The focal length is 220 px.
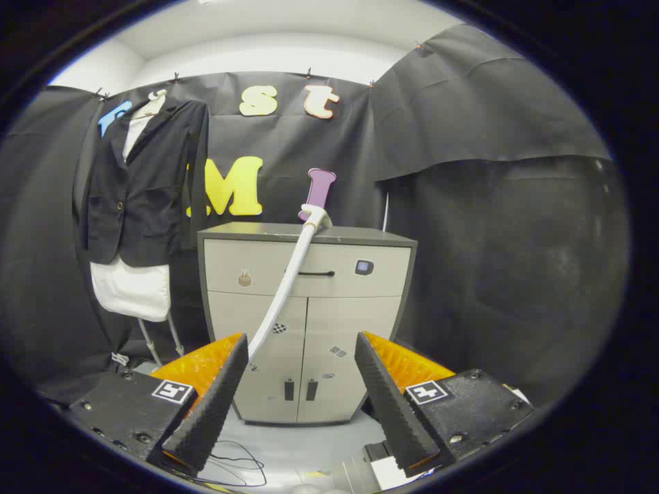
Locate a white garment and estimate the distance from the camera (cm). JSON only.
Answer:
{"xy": [132, 288], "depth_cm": 40.3}

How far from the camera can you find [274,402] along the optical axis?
0.58 m

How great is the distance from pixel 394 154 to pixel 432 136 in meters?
0.25

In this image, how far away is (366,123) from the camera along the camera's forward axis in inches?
38.21

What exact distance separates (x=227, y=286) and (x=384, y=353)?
442 millimetres

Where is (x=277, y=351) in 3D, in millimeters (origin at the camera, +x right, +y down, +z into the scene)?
(-135, 329, 530)

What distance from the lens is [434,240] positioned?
71.9 centimetres

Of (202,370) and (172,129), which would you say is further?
(172,129)

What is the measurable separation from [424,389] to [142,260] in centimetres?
61.1

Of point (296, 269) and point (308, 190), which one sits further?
point (308, 190)

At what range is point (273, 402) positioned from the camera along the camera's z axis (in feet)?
1.89

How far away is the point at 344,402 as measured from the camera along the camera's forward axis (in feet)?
2.05

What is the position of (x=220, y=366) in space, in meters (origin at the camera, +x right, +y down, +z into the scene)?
(-0.057, 0.075, 0.092)

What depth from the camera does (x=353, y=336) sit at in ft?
1.81

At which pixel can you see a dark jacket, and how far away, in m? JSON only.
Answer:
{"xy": [145, 185], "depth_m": 0.411}

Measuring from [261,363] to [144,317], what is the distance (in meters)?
0.38

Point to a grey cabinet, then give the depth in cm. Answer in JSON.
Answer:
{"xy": [341, 322], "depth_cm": 53.6}

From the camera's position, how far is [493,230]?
47.9 cm

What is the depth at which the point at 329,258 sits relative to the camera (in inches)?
19.44
